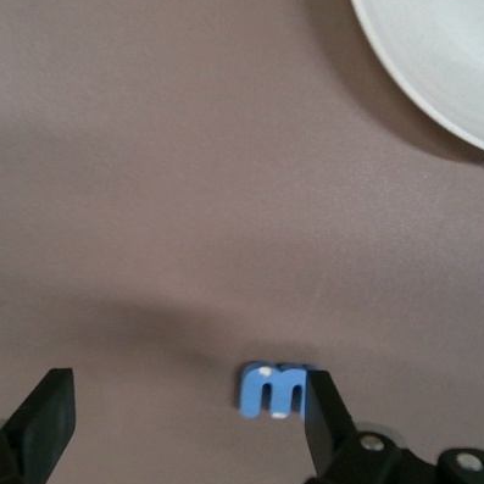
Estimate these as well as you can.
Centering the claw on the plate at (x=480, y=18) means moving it 12 centimetres right and 15 centimetres up.
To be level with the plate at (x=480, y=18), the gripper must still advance 5 centimetres.
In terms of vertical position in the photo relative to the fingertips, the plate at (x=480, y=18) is further up.
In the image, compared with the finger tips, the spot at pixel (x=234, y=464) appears lower.
